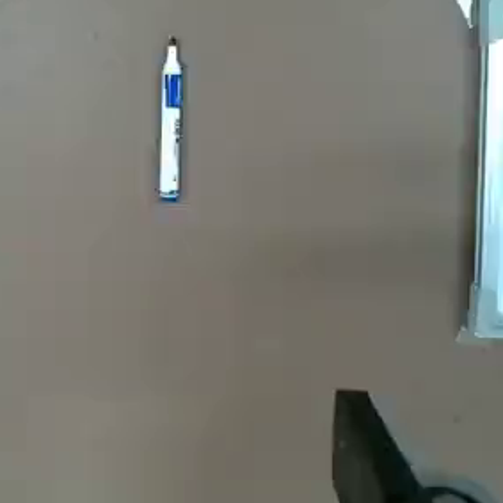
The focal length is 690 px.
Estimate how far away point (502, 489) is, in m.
0.619
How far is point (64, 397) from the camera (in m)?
0.620
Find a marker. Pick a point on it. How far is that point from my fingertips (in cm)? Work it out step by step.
Where the fingertips would meet: at (135, 400), depth ≈ 15.6 cm
Marker: at (171, 73), depth ≈ 57.7 cm
Ahead = object depth - fingertip depth = 57.7 - 15.6 = 42.1 cm
Right of the fingertips ≈ 0.8 cm
Down from the fingertips ≈ -13.7 cm
Distance = √(ahead² + right² + down²) = √(42.1² + 0.8² + (-13.7)²) = 44.3 cm
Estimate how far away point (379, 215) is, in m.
0.593
